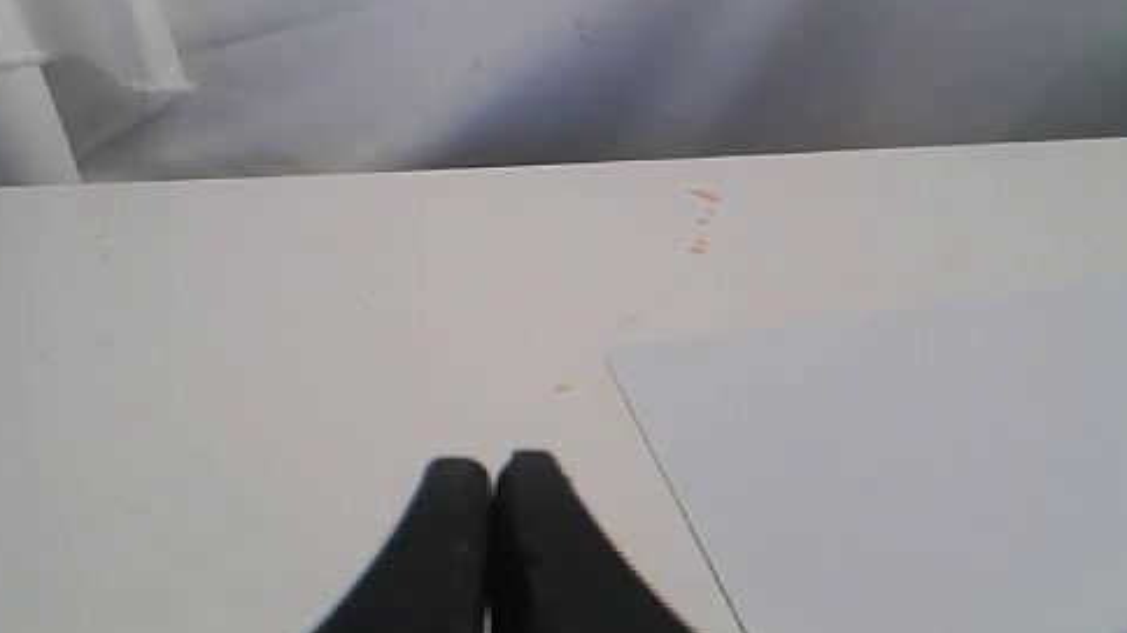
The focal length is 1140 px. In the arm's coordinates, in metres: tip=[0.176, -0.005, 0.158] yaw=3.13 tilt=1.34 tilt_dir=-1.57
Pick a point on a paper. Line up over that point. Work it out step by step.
Paper: at (953, 471)
Where the gripper would land: below the picture
Gap right in the picture ≈ 0.165 m
Gap up in the picture ≈ 0.240 m
Picture right, in the arm's axes = (cos(yaw), sin(yaw)) = (cos(3.13), sin(3.13)) = (-1.000, 0.012)
Picture up, in the arm's axes = (-sin(yaw), cos(yaw)) = (-0.012, -1.000)
Move = gap right · picture right + gap up · picture up = 0.165 · (-1.000, 0.012) + 0.240 · (-0.012, -1.000) = (-0.168, -0.238) m
New position = tip + move = (0.176, -0.005) + (-0.168, -0.238) = (0.008, -0.243) m
Distance to move = √((-0.168)² + (-0.238)²) = 0.291 m
Lined up before moving (within 0.02 m)? 0.291 ≥ 0.02, so no
